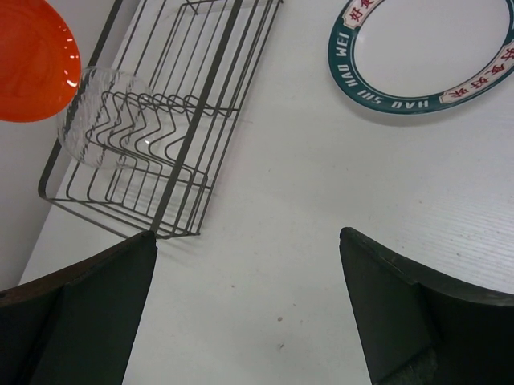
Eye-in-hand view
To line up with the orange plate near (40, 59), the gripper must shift left.
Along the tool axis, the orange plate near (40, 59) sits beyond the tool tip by 281 millimeters.
